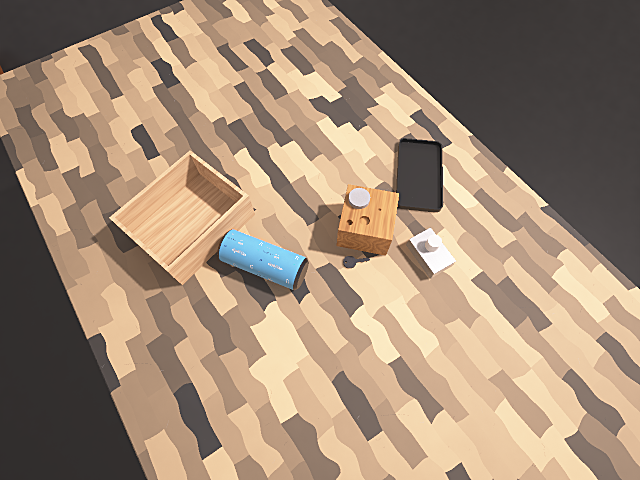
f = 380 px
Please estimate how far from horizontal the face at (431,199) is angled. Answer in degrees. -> 0
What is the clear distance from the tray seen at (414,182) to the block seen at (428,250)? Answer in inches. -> 1.7
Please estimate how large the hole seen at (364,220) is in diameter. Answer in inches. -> 0.6
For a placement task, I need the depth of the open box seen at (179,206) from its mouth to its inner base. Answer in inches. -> 2.2
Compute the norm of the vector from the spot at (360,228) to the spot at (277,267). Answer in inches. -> 5.4
